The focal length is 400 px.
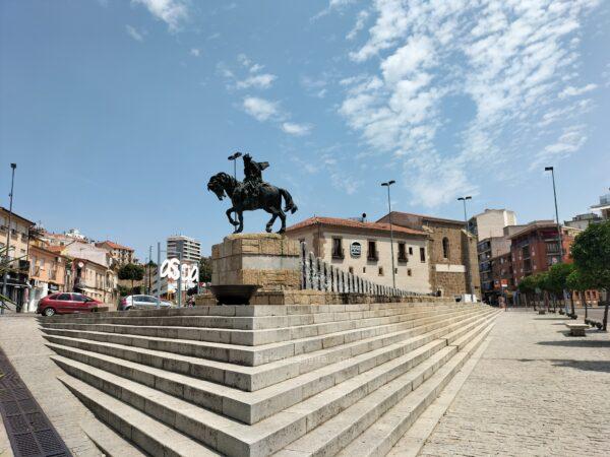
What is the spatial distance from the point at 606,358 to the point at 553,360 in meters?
1.32

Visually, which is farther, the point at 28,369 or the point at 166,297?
the point at 166,297

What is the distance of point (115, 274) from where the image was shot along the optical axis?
250 feet

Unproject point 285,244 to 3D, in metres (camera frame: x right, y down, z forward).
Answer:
(-0.50, 0.40, 10.09)

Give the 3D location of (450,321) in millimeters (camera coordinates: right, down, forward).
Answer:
(5363, 3419, 14781)

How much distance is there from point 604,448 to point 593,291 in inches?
2840

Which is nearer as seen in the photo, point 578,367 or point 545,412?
point 545,412

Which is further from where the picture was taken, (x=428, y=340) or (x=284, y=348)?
(x=428, y=340)

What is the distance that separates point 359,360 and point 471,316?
18950 millimetres

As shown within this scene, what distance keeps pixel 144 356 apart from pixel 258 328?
2120 millimetres

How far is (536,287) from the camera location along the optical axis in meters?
42.2

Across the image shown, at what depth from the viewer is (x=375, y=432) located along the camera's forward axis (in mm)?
4148

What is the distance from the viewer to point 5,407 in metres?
5.36

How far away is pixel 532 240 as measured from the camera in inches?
2598

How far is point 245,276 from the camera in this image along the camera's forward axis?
963 centimetres

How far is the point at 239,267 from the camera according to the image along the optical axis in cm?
977

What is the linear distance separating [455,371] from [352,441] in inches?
210

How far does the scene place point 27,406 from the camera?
554 centimetres

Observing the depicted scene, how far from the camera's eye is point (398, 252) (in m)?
40.6

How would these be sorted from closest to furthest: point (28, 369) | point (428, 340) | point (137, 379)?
point (137, 379), point (28, 369), point (428, 340)

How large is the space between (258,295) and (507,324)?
895 inches

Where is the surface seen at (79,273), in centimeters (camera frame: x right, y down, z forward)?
(-2915, 586, 5206)

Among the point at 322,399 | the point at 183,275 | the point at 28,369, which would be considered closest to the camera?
the point at 322,399
